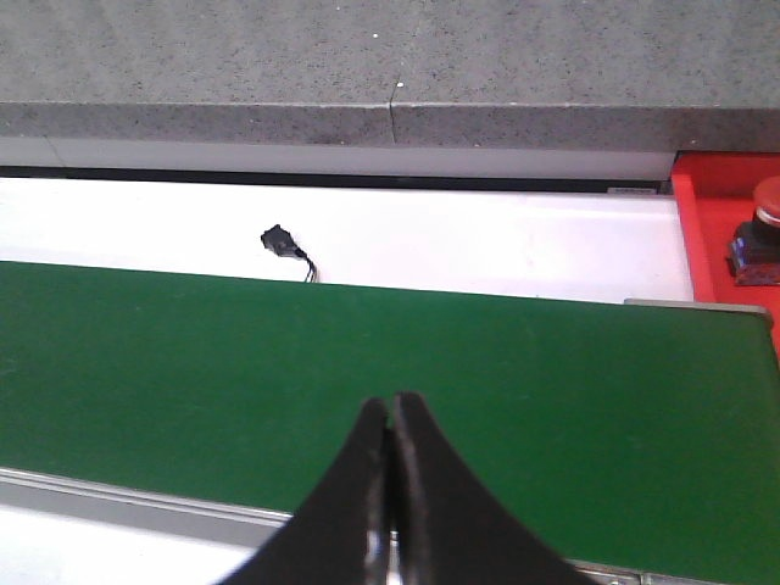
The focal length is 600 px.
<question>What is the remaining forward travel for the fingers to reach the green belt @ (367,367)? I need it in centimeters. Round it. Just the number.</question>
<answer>21</answer>
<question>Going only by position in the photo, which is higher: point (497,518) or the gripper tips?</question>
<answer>The gripper tips.</answer>
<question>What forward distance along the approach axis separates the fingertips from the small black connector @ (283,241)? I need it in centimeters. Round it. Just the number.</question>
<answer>39</answer>
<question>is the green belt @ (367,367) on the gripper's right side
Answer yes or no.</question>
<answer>No.</answer>
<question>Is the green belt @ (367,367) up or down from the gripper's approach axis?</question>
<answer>down</answer>
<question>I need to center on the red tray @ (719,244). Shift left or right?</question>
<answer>right</answer>
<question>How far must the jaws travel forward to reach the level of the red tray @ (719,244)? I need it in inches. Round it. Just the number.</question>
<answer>13</answer>
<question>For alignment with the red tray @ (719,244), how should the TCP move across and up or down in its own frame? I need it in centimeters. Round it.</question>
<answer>25 to the right, 7 down</answer>
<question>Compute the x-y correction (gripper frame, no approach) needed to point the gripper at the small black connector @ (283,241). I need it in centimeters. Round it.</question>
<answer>9 to the left, 8 down</answer>
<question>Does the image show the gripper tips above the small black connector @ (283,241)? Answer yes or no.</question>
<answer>No.</answer>
